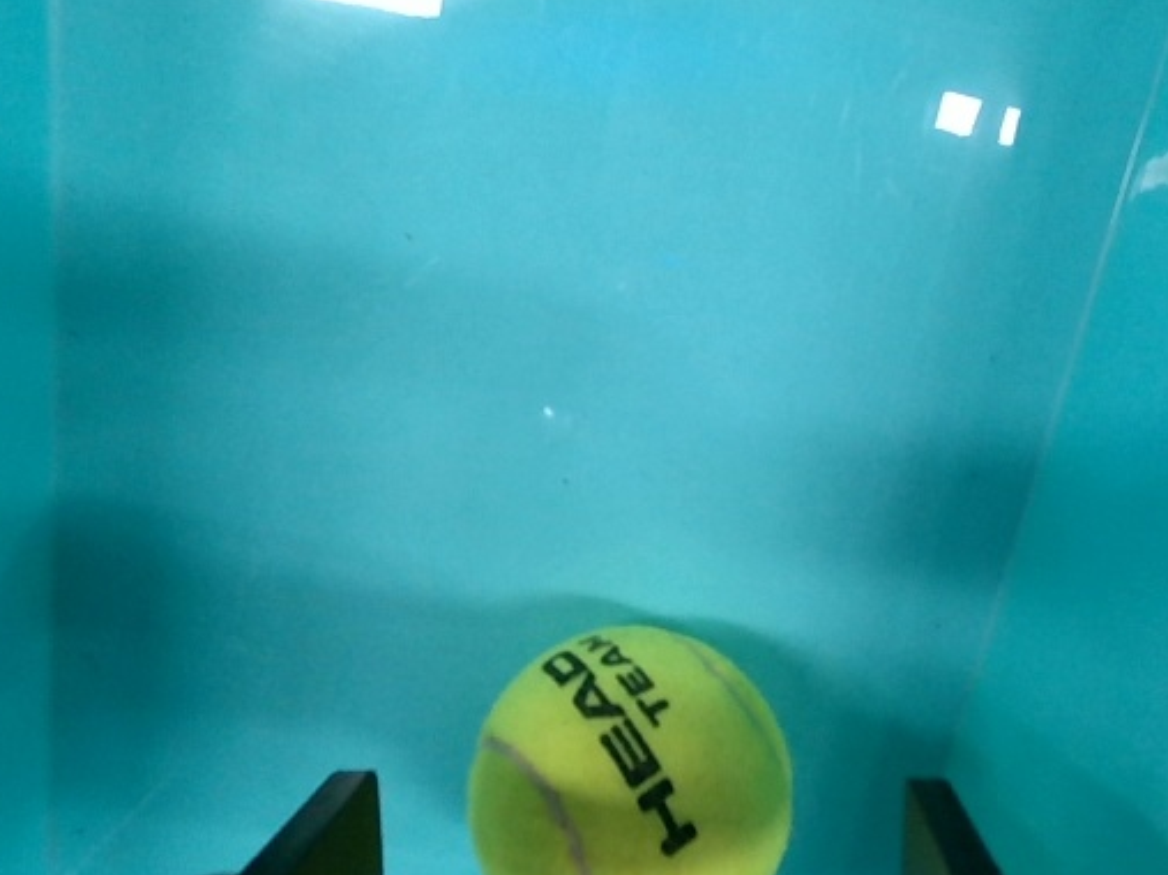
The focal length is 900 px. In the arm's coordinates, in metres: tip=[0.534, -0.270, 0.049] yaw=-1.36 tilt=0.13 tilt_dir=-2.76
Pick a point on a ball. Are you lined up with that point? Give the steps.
Ball: pixel (630, 793)
Going straight down, the gripper lands at: (649, 797)
Error right in the image ~ -0.003 m
Error up in the image ~ 0.006 m
Image right, in the arm's axes = (cos(yaw), sin(yaw)) = (cos(-1.36), sin(-1.36)) = (0.209, -0.978)
Image up, in the arm's axes = (-sin(yaw), cos(yaw)) = (0.978, 0.209)
Move = error right * image right + error up * image up = -0.003 * (0.209, -0.978) + 0.006 * (0.978, 0.209) = (0.005, 0.004) m
Goal = tip + move = (0.534, -0.270) + (0.005, 0.004) = (0.539, -0.266) m
Length of the move = sqrt(0.005**2 + 0.004**2) = 0.006 m
Lined up (within 0.02 m)? 0.006 < 0.02, so yes
